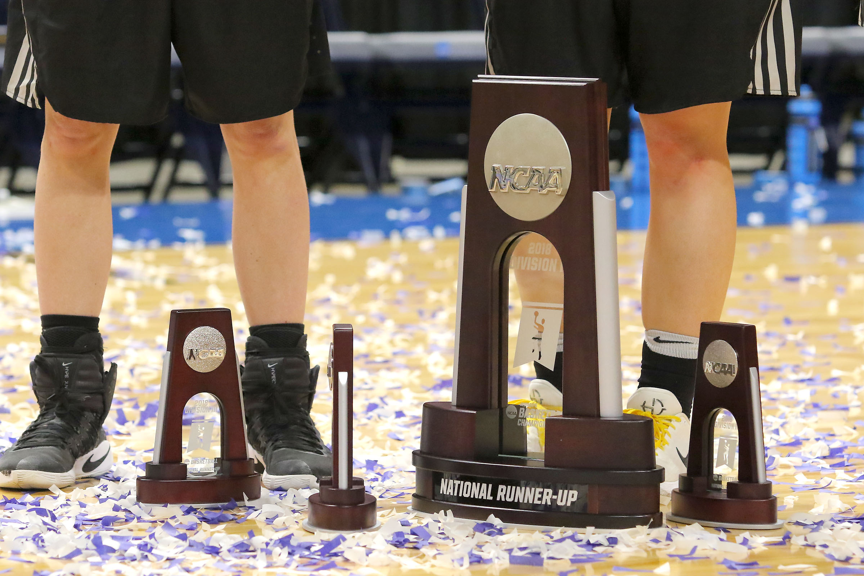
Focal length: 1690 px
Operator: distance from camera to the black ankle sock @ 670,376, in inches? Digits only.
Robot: 93.4
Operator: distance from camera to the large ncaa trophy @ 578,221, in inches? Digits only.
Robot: 82.4
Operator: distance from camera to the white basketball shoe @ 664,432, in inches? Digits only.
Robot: 91.8
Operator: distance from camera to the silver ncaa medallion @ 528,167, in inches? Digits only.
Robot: 83.1
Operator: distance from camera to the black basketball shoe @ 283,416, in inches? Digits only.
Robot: 94.6
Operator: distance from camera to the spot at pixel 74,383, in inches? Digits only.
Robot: 94.0
